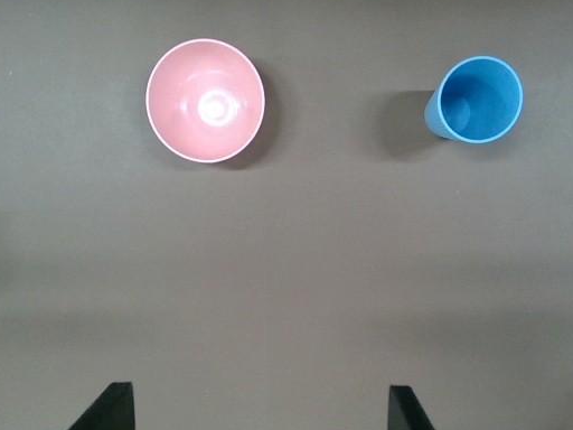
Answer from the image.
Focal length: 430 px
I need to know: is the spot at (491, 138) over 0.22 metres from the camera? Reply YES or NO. YES
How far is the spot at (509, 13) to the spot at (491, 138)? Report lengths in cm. About 18.8 centimetres
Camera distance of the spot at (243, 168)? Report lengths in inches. About 21.7 inches
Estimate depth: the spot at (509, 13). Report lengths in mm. About 514 millimetres
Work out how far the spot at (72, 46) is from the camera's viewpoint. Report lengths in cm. About 54.9 centimetres
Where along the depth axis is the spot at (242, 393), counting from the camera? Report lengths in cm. About 58.4 centimetres
